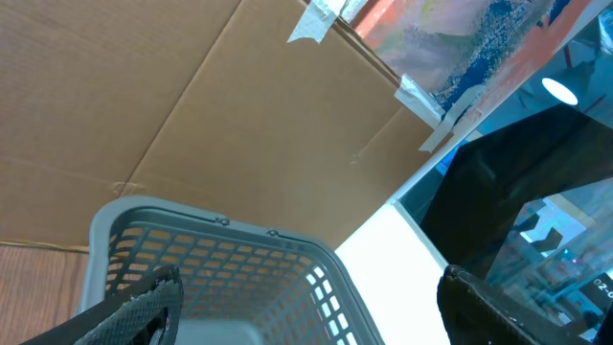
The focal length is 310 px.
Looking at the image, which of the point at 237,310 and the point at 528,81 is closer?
the point at 237,310

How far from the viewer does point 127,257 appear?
1.353ft

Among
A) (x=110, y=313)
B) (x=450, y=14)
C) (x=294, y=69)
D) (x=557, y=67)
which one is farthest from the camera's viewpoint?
(x=557, y=67)

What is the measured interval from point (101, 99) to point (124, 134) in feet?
0.200

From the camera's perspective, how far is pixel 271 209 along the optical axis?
2.256 ft

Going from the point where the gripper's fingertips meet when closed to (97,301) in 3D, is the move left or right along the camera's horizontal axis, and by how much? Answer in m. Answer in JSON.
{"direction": "left", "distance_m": 0.186}

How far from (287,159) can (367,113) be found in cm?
18.0

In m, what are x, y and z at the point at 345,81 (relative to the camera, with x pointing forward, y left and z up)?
(0.541, -0.064, 0.158)

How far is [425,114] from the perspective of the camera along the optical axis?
67.7 cm

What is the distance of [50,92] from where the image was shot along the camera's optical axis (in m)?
0.384

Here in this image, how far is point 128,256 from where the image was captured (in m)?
0.412

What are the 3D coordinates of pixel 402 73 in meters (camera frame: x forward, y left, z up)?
(0.584, -0.177, 0.188)

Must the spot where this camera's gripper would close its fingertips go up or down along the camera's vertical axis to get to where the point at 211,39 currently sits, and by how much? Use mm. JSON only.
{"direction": "up", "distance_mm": 212}

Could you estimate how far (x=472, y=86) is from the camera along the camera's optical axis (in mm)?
682

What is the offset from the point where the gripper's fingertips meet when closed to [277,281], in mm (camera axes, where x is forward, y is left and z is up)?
(514, 61, -178)

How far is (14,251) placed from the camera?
482 mm

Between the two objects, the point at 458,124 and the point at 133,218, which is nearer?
the point at 133,218

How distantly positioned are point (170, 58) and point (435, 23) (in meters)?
0.438

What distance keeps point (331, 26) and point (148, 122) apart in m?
0.307

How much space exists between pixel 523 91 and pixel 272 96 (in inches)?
24.84

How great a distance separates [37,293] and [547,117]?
102.1 cm

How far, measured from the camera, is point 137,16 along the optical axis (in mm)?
368

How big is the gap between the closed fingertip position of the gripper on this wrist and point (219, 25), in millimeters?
404

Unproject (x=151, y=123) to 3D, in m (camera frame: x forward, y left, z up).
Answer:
(0.457, 0.232, 0.074)

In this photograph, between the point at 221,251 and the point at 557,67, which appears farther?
the point at 557,67

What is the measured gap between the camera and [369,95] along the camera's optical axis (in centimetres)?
58.2

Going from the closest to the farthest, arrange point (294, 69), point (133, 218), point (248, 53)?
point (133, 218)
point (248, 53)
point (294, 69)
